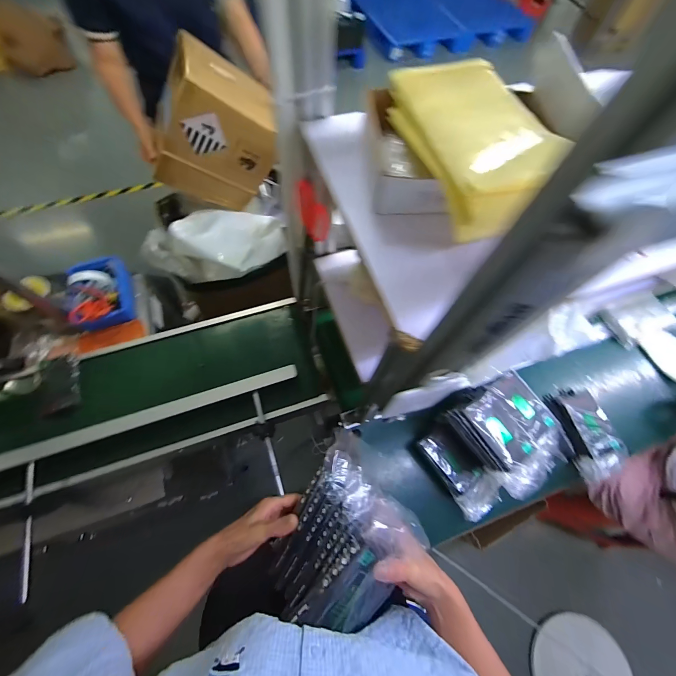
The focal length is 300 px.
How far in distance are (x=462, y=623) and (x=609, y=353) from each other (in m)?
0.909

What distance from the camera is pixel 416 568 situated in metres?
0.362

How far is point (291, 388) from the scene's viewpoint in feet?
2.346

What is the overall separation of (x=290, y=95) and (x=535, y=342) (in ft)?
1.712

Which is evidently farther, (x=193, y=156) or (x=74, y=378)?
(x=193, y=156)

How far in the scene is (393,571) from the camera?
34.6cm

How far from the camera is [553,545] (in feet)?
4.939

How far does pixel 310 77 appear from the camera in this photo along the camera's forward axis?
41.5cm

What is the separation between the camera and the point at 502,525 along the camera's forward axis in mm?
965

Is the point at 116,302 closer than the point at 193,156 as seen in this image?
Yes

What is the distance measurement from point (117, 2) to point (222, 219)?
0.595m

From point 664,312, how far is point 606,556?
1.145 metres

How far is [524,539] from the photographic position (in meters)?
1.612

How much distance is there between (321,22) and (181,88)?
61.7cm

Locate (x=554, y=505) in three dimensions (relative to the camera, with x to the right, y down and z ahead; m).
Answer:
(1.061, 0.826, 1.482)

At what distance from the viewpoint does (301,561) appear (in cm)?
40.3

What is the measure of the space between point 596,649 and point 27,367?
1.966 meters

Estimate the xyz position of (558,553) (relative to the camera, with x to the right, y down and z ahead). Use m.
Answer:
(1.088, 1.064, 1.488)

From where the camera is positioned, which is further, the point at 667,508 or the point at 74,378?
the point at 667,508

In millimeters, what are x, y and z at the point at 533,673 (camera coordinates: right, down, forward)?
(679, 1170, 1046)

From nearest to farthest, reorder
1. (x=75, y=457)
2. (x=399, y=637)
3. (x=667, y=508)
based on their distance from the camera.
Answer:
(x=399, y=637) < (x=75, y=457) < (x=667, y=508)

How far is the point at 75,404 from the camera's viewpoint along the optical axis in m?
0.672

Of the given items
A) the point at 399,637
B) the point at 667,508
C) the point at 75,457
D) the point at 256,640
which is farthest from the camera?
the point at 667,508
